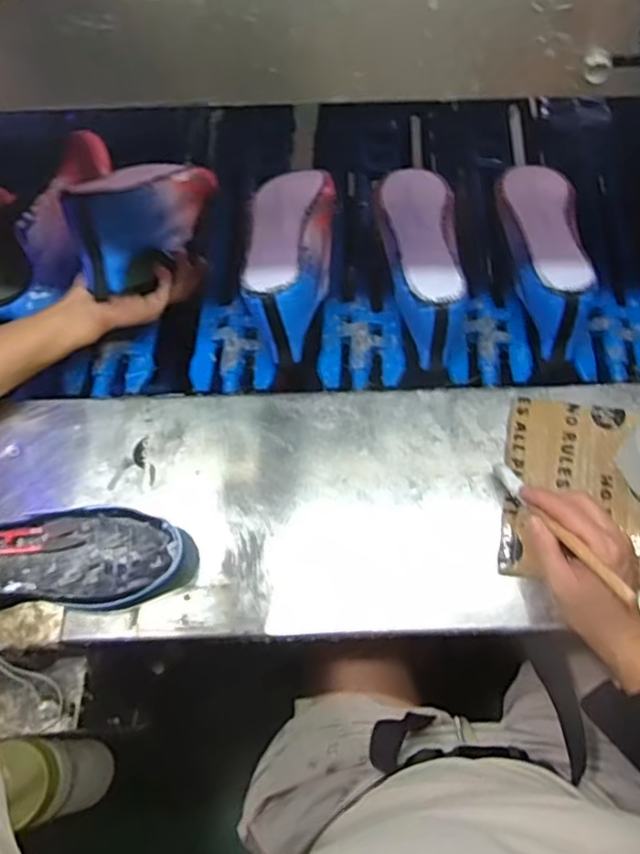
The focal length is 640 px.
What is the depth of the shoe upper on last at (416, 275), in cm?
69.7
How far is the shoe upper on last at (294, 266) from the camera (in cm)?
71.1
